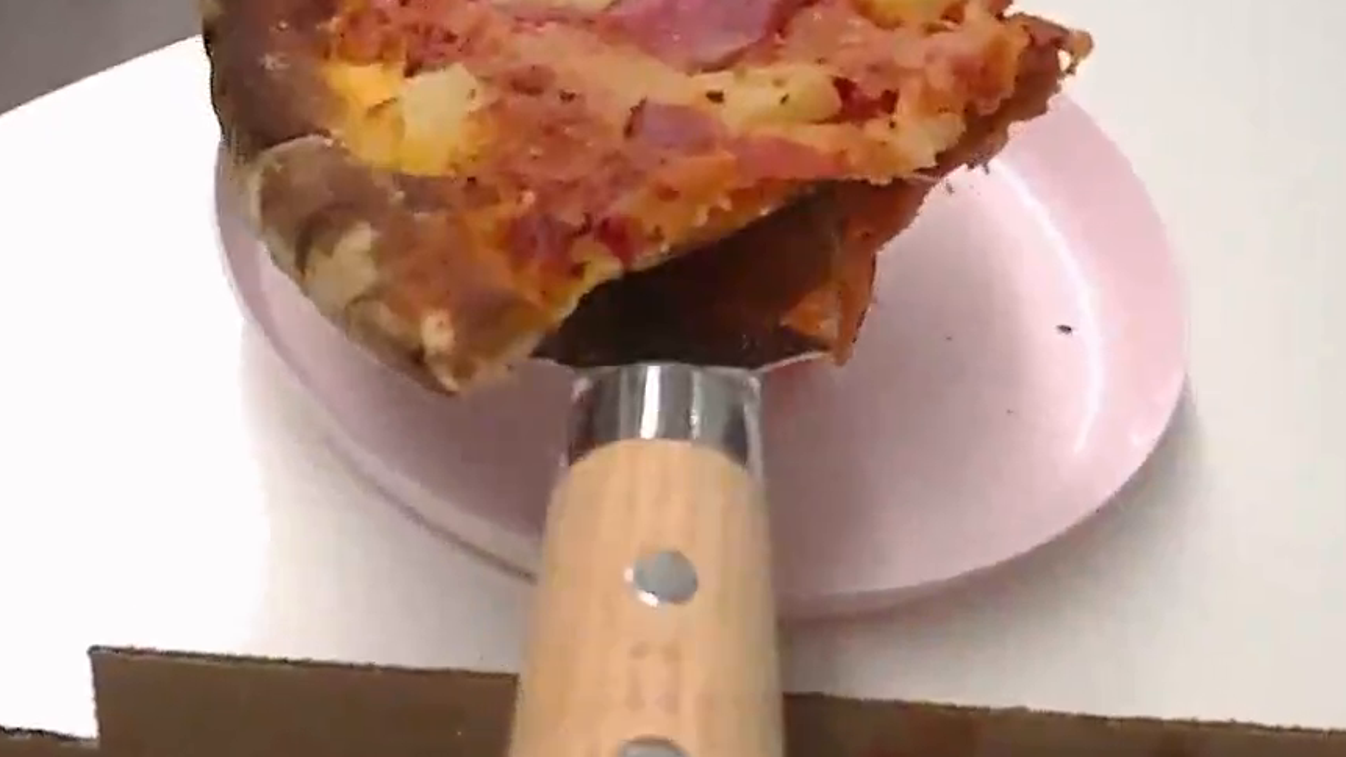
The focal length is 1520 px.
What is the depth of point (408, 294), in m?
0.18
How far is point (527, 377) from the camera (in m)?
0.27
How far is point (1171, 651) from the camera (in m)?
0.26
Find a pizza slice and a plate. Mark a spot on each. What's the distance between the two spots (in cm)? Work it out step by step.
Pizza slice: pixel (541, 47), depth ≈ 22.0 cm
Plate: pixel (1013, 380), depth ≈ 29.0 cm
Gap in the image plane ≈ 9.7 cm
Depth gap = 29.0 − 22.0 = 7.0 cm
Straight-line distance = √(gap in the image plane² + depth gap²) = √(9.7² + 7.0²) = 12.0 cm
